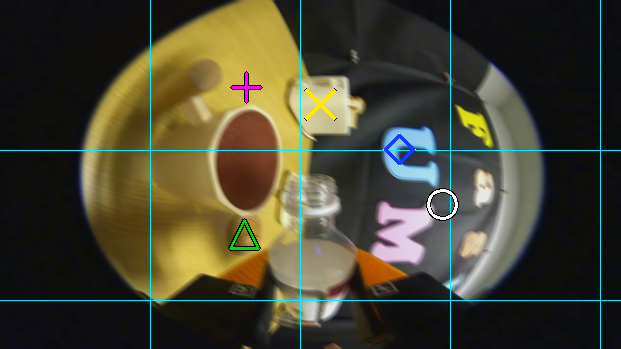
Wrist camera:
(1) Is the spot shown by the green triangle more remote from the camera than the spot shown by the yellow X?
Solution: no
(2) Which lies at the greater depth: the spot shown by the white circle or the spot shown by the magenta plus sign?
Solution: the spot shown by the white circle
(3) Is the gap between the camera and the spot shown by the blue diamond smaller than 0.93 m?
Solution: yes
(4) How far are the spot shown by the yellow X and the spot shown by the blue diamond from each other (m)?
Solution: about 0.485 m
